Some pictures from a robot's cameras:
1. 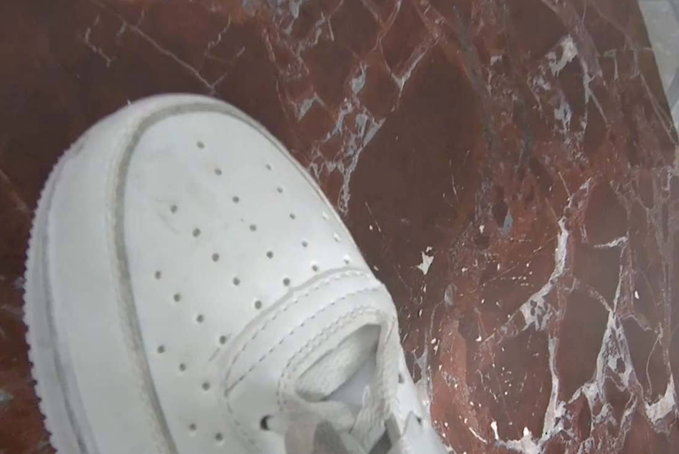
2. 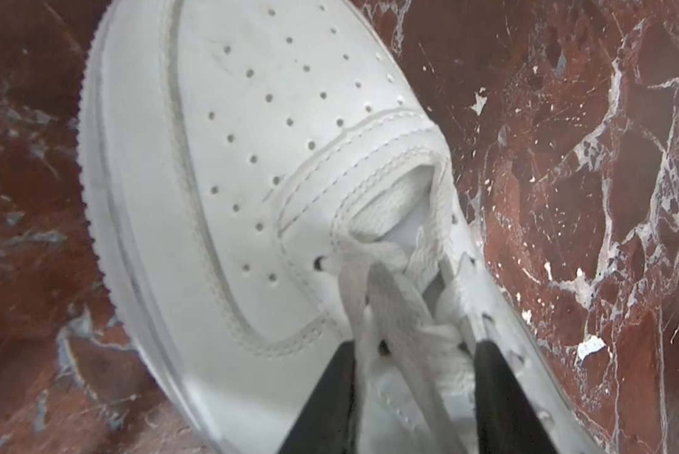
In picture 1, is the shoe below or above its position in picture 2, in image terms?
Below
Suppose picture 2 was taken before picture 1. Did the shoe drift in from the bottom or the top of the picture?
The top
